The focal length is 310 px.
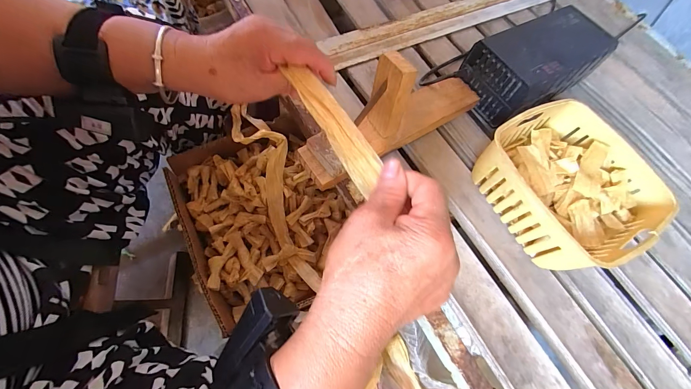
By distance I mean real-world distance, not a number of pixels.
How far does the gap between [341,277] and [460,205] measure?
0.890 ft

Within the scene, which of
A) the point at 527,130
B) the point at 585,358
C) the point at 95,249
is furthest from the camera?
the point at 527,130

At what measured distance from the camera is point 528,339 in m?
0.336

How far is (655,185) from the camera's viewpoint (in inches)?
14.96

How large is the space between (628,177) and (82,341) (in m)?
0.651

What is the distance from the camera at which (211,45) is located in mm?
247

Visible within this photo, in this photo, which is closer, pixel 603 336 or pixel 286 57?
pixel 286 57

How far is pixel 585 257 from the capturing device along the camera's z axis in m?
0.308

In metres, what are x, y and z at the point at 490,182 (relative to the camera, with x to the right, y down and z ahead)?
(0.178, -0.014, 0.375)

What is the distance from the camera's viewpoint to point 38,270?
0.300 metres

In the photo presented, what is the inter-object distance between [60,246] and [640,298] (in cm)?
69.2

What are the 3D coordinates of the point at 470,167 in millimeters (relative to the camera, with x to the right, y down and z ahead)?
(174, -37, 425)

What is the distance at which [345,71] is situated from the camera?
478 mm

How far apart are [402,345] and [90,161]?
47.0cm

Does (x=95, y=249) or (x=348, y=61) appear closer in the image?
(x=95, y=249)

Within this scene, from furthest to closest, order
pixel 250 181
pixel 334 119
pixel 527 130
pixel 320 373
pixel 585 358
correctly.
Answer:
pixel 250 181, pixel 527 130, pixel 585 358, pixel 334 119, pixel 320 373

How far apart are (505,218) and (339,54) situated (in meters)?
0.348

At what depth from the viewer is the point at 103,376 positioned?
0.883 ft

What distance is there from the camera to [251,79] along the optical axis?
0.842 feet

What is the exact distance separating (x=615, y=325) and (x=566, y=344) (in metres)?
0.078

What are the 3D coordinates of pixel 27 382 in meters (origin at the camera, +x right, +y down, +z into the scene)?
(-0.264, 0.156, 0.255)

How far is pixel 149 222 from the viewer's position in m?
0.691

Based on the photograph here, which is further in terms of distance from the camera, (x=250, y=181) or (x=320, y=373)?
(x=250, y=181)
